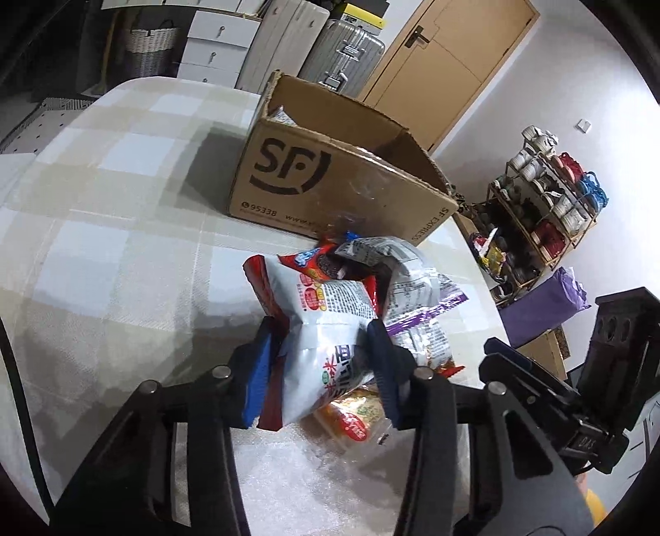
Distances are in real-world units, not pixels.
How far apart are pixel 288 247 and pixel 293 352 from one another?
0.154 metres

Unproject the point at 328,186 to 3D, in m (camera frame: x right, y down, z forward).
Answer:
(0.004, -0.063, 0.208)

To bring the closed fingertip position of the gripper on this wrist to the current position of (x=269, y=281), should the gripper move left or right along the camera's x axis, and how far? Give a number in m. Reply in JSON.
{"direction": "left", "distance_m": 0.026}

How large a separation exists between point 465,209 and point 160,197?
2.296 m

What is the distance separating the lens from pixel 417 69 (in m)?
1.852

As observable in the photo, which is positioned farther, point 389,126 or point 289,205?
point 389,126

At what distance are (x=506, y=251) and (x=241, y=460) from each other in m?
2.035

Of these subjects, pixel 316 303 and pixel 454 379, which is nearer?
pixel 316 303

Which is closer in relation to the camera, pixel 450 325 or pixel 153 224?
pixel 153 224

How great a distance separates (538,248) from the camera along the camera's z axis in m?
1.274

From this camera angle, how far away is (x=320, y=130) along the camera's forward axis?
12.68 inches

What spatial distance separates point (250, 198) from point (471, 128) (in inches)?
120.24

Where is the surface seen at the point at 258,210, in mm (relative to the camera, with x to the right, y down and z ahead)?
(-60, -47, 226)

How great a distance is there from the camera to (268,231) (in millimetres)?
243

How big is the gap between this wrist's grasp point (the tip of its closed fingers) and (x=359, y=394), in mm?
66

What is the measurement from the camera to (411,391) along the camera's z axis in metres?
0.073

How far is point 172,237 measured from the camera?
0.188 m

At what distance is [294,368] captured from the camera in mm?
96

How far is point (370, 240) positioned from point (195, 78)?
5.399ft

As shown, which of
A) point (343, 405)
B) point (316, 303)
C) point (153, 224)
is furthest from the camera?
point (153, 224)

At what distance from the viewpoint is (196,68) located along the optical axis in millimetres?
1050

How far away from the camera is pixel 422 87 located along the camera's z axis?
2.022 meters

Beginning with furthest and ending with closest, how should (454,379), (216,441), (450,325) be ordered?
(450,325) → (454,379) → (216,441)

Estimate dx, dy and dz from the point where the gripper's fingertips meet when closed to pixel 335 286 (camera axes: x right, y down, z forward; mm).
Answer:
(7, -22, -1)

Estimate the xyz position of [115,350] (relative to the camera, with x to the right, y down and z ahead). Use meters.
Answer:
(-0.139, 0.060, 0.119)

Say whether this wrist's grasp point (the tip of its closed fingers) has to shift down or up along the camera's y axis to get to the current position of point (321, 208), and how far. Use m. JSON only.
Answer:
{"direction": "up", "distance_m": 0.083}

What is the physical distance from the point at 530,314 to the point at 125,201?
1988 millimetres
